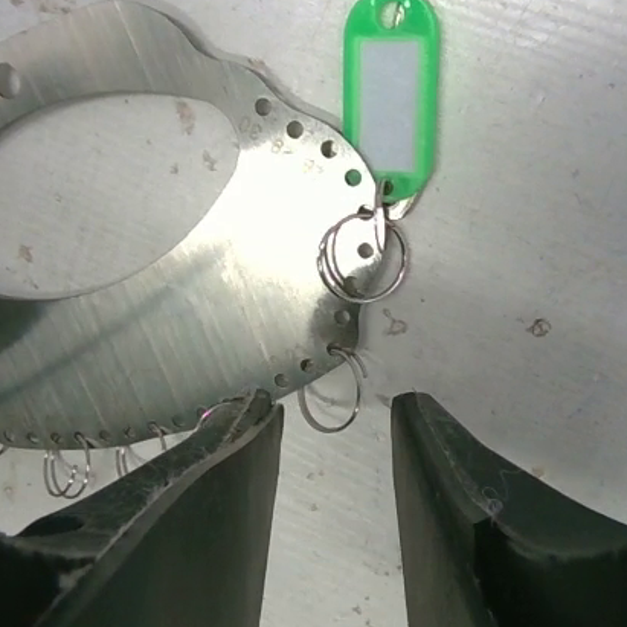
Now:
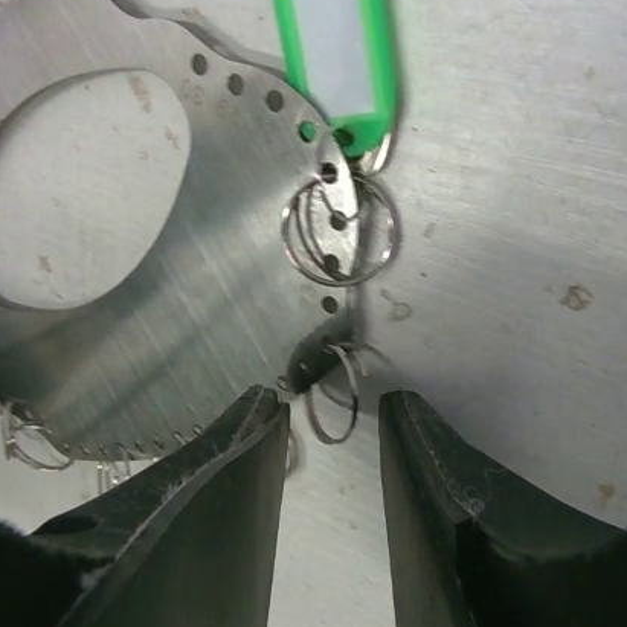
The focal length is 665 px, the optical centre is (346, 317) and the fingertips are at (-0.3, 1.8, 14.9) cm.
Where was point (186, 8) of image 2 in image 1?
[252, 58]
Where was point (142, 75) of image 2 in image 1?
[193, 103]
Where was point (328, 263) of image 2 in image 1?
[348, 283]
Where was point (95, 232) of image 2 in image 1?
[98, 230]
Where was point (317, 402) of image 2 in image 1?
[309, 398]
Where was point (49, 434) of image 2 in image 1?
out of view
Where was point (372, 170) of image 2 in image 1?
[399, 215]
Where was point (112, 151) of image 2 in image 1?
[138, 161]
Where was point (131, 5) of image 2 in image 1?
[200, 44]
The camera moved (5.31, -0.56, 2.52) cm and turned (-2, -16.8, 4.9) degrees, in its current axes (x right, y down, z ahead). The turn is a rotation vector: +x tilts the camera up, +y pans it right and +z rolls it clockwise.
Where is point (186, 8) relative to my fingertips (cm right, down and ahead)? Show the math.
In image 1: (252, 58)
Lens distortion: small
Without the rotation = (252, 58) rotated by (2, 16.8, -4.9) degrees = (425, 32)
Shift in x = 425 - 186 = 239 px
Pixels from centre = 425 - 346 = 79 px
Depth = (focal length * move right - pixels from centre * move ahead) / shift = (665 * 5.31 - 79 * 2.52) / 239 = (3531.15 - 199.08) / 239 = 3332.07 / 239 = 13.9 cm
Right of the camera = (x - centre x) * depth / focal length = (186 - 346) * 13.9 / 665 = -3.3 cm
Down from the camera = (y - centre y) * depth / focal length = (8 - 317) * 13.9 / 665 = -6.5 cm
From the fingertips = (right, down, depth) - fingertips = (-3.3, -6.5, 13.9) - (-0.3, 1.8, 14.9) = (-3.0, -8.3, -1.0) cm
Between the fingers? no
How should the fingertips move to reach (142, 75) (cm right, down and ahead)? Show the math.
In image 1: (193, 103)
Lens distortion: small
Without the rotation = (193, 103) rotated by (2, 16.8, -4.9) degrees = (372, 89)
Shift in x = 372 - 142 = 230 px
Pixels from centre = 372 - 346 = 26 px
Depth = (focal length * move right - pixels from centre * move ahead) / shift = (665 * 5.31 - 26 * 2.52) / 230 = (3531.15 - 65.52) / 230 = 3465.63 / 230 = 15.1 cm
Right of the camera = (x - centre x) * depth / focal length = (142 - 346) * 15.1 / 665 = -4.6 cm
Down from the camera = (y - centre y) * depth / focal length = (75 - 317) * 15.1 / 665 = -5.5 cm
From the fingertips = (right, down, depth) - fingertips = (-4.6, -5.5, 15.1) - (-0.3, 1.8, 14.9) = (-4.3, -7.3, 0.2) cm
Between the fingers? no
